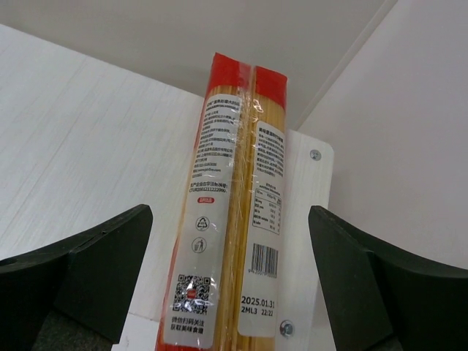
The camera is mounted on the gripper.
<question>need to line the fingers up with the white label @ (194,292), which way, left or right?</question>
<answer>Left, that's it.</answer>
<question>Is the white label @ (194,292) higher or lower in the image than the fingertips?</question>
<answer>The white label @ (194,292) is lower in the image.</answer>
